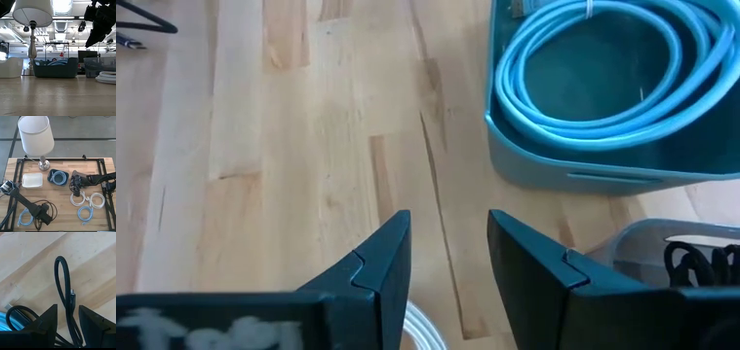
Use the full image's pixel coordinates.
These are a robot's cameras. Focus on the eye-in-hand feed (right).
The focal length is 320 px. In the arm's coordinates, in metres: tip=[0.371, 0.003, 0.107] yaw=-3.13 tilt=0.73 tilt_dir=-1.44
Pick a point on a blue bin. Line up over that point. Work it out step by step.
Blue bin: at (574, 165)
Going straight down, the gripper lands at: (460, 260)
Error right in the picture ~ 0.058 m
Error up in the picture ~ 0.037 m
Picture right, in the arm's axes = (cos(yaw), sin(yaw)) = (cos(-3.13), sin(-3.13)) = (-1.000, -0.012)
Picture up, in the arm's axes = (-sin(yaw), cos(yaw)) = (0.012, -1.000)
Move = error right * picture right + error up * picture up = 0.058 * (-1.000, -0.012) + 0.037 * (0.012, -1.000) = (-0.058, -0.038) m
Goal = tip + move = (0.371, 0.003) + (-0.058, -0.038) = (0.313, -0.035) m
Distance to move = sqrt((-0.058)**2 + (-0.038)**2) = 0.069 m
Already lined up (within 0.02 m)? 0.069 >= 0.02, so no
